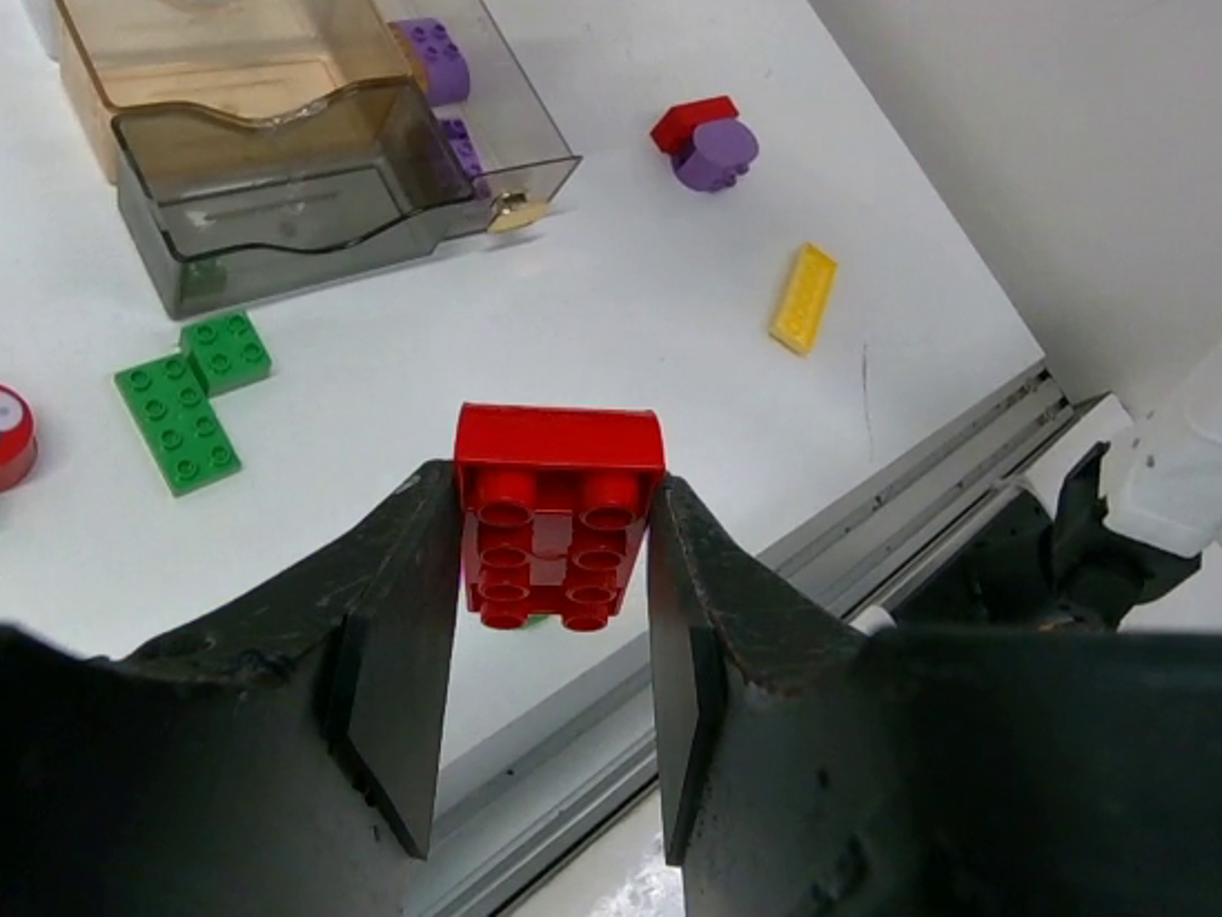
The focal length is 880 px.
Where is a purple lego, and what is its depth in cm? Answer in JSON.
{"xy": [428, 38], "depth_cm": 55.8}
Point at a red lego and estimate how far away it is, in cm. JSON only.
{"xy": [682, 121], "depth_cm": 62.9}
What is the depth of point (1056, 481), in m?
0.694
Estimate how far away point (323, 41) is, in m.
0.533
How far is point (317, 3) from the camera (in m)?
0.503
